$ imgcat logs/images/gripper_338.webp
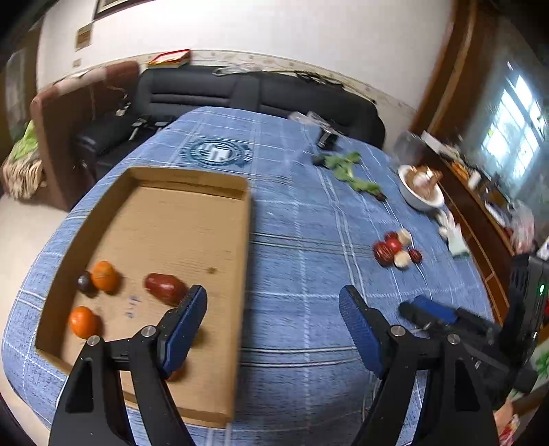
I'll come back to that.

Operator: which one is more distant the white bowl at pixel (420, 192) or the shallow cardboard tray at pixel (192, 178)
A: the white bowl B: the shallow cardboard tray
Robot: A: the white bowl
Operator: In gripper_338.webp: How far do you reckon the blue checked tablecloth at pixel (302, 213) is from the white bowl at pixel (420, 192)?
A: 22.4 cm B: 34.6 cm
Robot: B: 34.6 cm
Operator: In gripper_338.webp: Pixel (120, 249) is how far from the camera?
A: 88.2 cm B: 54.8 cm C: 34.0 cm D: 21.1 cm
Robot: D: 21.1 cm
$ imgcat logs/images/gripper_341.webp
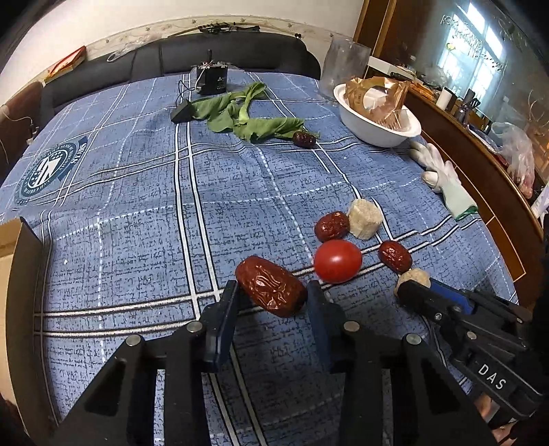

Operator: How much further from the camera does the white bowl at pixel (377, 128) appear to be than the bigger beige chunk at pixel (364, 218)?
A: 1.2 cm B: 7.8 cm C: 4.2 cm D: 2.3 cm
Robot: B: 7.8 cm
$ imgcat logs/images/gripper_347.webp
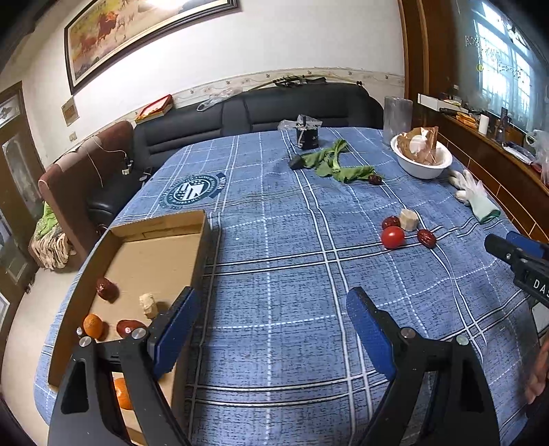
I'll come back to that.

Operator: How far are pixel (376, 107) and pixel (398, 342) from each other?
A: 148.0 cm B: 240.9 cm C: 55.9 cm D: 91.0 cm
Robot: A: 148.0 cm
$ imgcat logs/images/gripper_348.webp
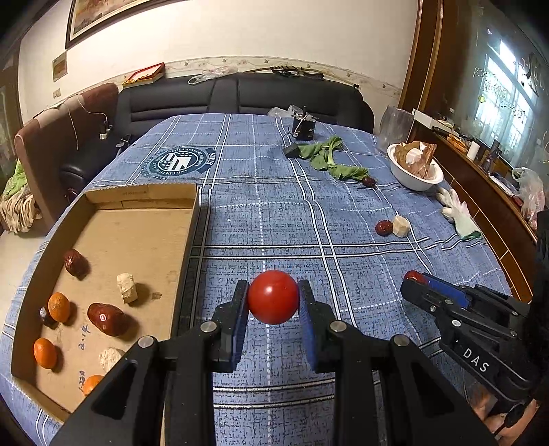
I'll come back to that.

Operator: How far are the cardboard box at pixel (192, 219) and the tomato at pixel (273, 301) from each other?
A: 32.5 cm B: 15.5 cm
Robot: B: 15.5 cm
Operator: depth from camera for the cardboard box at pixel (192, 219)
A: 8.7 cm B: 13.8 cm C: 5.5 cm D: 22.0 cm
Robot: D: 22.0 cm
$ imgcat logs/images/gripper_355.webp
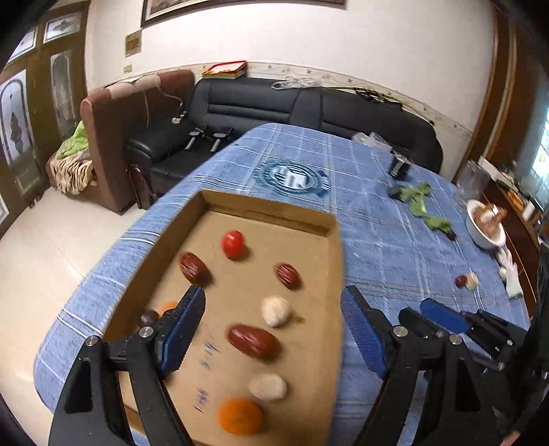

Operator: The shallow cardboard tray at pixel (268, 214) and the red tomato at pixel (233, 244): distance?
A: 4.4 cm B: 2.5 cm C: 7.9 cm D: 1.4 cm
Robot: C: 7.9 cm
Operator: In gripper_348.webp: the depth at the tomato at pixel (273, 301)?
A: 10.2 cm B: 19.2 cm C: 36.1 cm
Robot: A: 10.2 cm
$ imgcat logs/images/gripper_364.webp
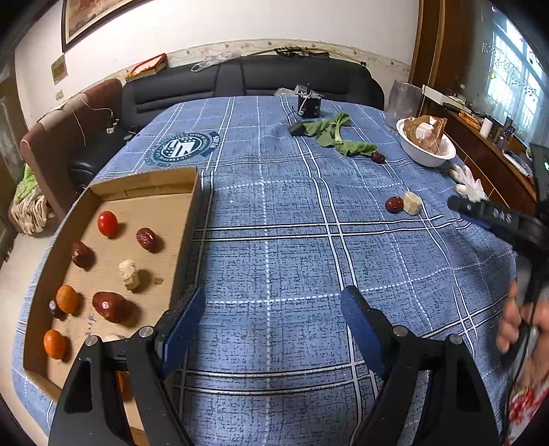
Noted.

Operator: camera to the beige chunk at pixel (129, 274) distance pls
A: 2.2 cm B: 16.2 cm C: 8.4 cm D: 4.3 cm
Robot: B: 16.2 cm
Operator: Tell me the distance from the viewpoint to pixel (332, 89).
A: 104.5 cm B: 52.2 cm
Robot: A: 104.5 cm
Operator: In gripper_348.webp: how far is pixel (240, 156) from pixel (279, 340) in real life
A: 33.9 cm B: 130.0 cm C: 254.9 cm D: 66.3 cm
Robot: A: 33.9 cm
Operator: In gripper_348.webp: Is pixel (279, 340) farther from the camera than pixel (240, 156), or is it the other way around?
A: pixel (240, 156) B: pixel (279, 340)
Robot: A: pixel (240, 156)
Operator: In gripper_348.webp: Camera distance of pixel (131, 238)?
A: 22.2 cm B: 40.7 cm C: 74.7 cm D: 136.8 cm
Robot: A: 22.2 cm
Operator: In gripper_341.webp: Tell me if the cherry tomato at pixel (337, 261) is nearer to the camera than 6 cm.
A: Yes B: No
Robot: B: No
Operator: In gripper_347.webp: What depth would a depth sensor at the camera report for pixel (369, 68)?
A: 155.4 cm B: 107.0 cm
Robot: B: 107.0 cm
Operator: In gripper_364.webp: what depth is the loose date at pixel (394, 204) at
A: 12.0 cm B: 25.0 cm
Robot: B: 25.0 cm
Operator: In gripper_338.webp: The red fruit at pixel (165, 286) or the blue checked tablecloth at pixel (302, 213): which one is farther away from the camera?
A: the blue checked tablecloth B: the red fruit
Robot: A: the blue checked tablecloth
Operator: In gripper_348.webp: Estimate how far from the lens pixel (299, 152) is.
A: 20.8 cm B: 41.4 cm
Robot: B: 41.4 cm
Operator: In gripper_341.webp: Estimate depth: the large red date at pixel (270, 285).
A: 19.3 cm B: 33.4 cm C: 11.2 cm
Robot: C: 11.2 cm
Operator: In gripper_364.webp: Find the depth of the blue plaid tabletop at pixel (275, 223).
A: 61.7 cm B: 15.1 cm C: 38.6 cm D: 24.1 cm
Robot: D: 24.1 cm
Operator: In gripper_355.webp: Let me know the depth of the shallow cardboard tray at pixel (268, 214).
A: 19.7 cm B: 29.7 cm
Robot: B: 29.7 cm
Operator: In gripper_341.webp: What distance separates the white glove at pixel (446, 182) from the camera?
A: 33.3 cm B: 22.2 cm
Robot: B: 22.2 cm
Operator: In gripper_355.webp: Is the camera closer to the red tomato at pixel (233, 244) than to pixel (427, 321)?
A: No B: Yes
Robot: A: No
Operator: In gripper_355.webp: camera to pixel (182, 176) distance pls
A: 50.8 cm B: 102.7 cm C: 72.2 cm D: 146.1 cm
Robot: B: 102.7 cm
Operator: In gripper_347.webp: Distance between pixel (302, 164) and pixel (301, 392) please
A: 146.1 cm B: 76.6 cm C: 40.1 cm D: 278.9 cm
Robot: C: 40.1 cm
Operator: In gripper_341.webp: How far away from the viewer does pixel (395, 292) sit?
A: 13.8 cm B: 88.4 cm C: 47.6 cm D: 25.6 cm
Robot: A: 13.8 cm
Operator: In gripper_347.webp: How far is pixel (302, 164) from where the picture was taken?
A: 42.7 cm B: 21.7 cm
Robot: A: 42.7 cm
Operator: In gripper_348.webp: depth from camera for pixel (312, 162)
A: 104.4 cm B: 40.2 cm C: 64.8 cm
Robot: B: 40.2 cm
